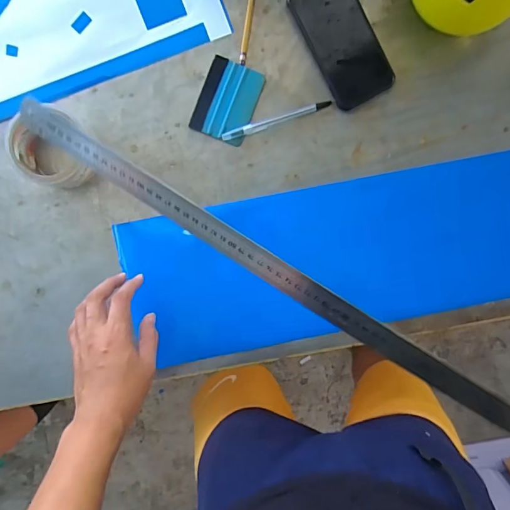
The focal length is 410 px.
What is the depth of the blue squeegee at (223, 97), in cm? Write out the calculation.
Edge pixels: (241, 64), (213, 138)
True size across the line of sight ~ 10.2 cm
Apparent size = sqrt((241 - 213)**2 + (138 - 64)**2) = 79 px
Depth = focal length * true size / apparent size = 410 * 10.2 / 79 = 52.9 cm
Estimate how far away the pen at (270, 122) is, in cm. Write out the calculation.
Edge pixels: (221, 138), (331, 103)
True size across the line of sight ~ 15.0 cm
Apparent size = sqrt((331 - 221)**2 + (138 - 103)**2) = 115 px
Depth = focal length * true size / apparent size = 410 * 15.0 / 115 = 53.5 cm
